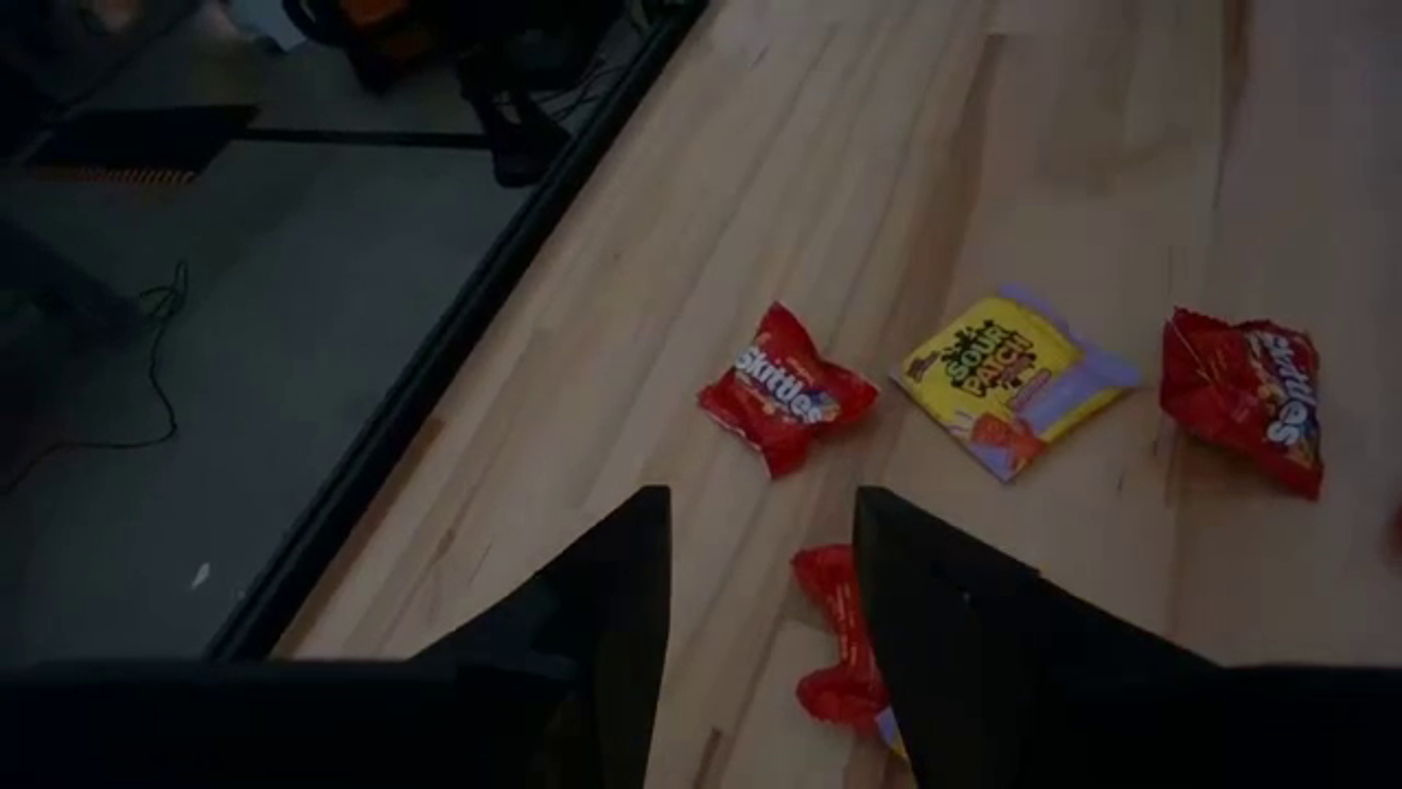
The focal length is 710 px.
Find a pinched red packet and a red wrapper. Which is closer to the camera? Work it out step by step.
Pinched red packet: pixel (785, 395), depth ~ 34.7 cm
Red wrapper: pixel (1238, 386), depth ~ 27.4 cm
Comparison: 27.4 < 34.7
Answer: red wrapper
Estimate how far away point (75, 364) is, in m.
2.26
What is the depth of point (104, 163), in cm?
318.5
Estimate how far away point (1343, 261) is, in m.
0.32
